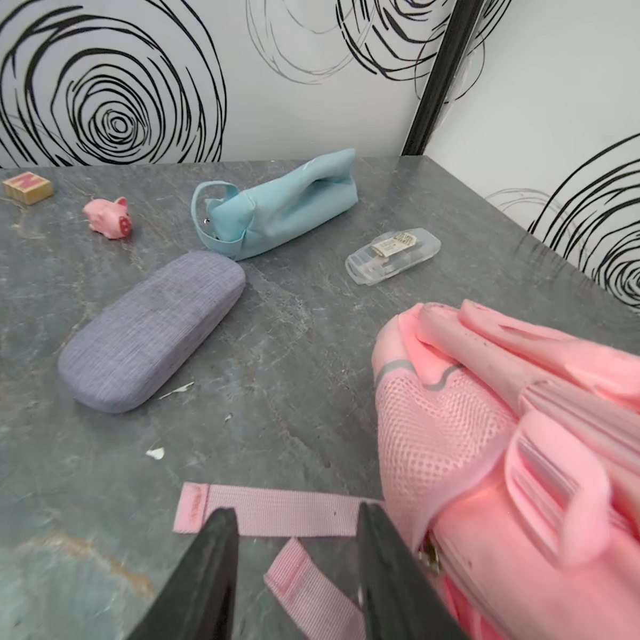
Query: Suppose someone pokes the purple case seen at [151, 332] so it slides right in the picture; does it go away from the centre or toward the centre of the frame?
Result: toward the centre
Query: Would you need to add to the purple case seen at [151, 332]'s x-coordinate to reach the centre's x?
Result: yes
